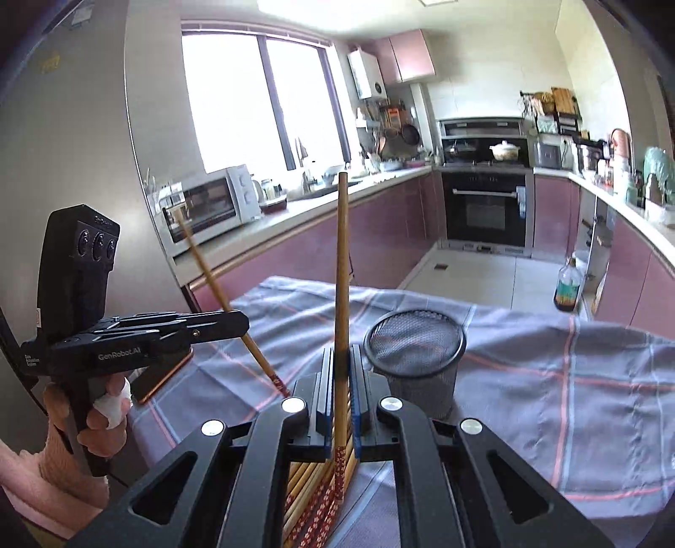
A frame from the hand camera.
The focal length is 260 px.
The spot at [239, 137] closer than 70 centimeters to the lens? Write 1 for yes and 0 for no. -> 0
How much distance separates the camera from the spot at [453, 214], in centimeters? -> 208.4 centimeters
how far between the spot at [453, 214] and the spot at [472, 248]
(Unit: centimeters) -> 35.5 centimeters
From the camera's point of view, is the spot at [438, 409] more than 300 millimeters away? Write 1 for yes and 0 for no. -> 0
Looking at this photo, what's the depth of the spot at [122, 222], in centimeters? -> 39.5 centimeters
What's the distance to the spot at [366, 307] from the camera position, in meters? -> 0.432 meters
